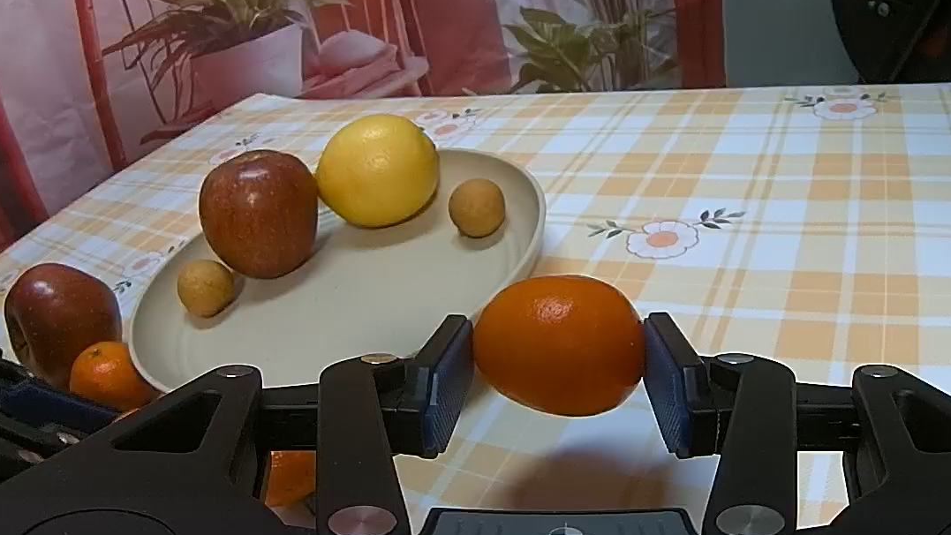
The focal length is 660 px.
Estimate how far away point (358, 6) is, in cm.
77.2
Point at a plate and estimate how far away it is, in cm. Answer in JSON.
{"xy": [379, 289], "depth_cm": 28.0}
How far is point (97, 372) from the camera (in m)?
0.21
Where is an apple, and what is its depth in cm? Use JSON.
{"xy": [261, 197], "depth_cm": 28.1}
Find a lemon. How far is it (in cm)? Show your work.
Position in the image: (379, 173)
Endpoints: (336, 212), (420, 129)
Size in the image = sqrt((420 - 336)^2 + (212 - 129)^2) = 118 px
Real size ≈ 5.8 cm
Distance = focal length * real size / size in the image = 660 * 5.8 / 118 = 32.4 cm
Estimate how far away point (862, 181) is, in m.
0.28
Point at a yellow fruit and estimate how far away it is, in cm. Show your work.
Position in the image: (478, 205)
Endpoints: (474, 178), (478, 237)
Size in the image = sqrt((478 - 474)^2 + (237 - 178)^2) = 59 px
Real size ≈ 2.7 cm
Distance = focal length * real size / size in the image = 660 * 2.7 / 59 = 30.2 cm
